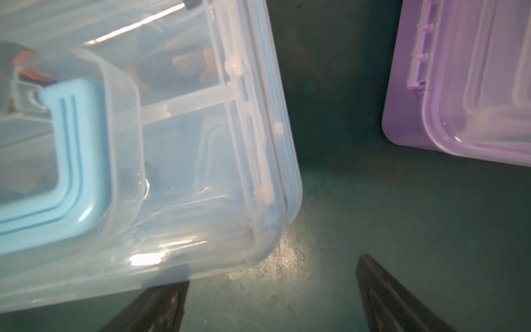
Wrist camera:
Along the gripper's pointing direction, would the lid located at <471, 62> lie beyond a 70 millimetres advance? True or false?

false

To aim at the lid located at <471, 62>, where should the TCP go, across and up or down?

112 millimetres right, 89 millimetres up

